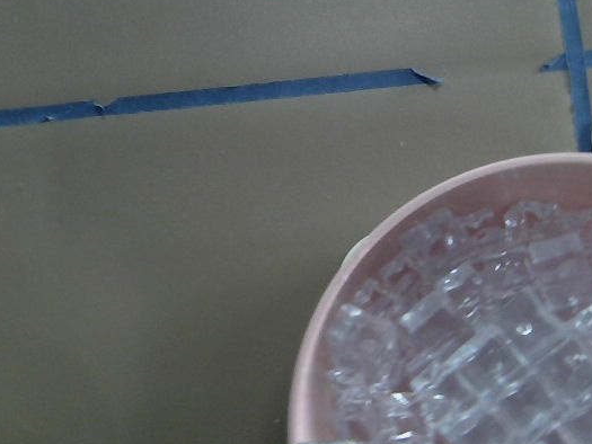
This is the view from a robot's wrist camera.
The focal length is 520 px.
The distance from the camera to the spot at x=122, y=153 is 297 millimetres.
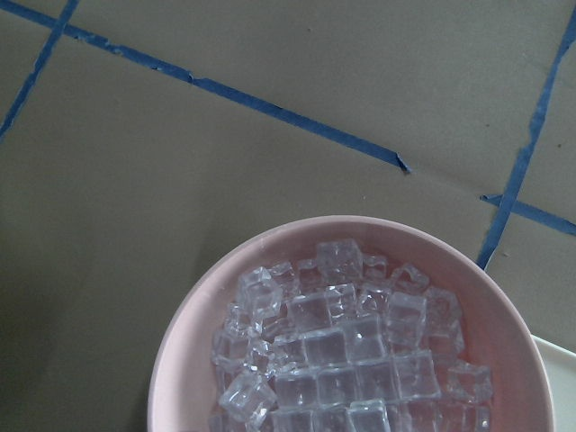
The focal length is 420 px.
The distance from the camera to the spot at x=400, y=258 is 258 millimetres.
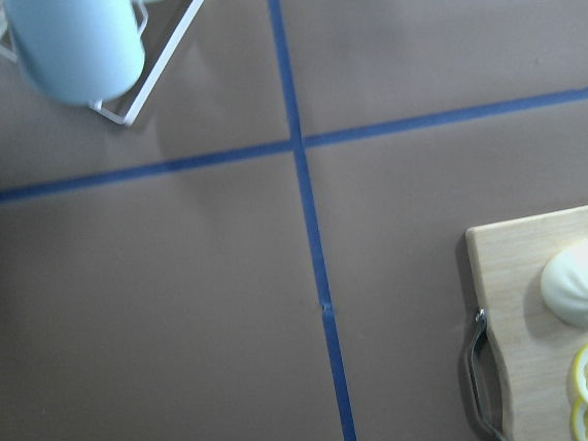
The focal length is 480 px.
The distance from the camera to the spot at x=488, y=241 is 373 millimetres.
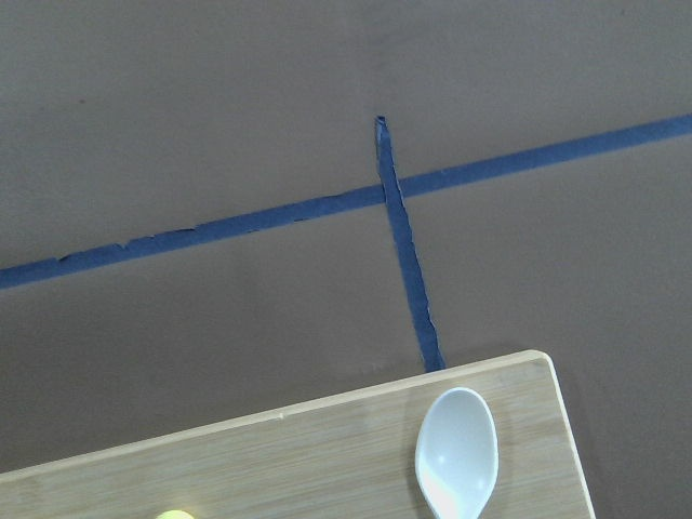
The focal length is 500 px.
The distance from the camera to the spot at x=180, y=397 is 237 millimetres.
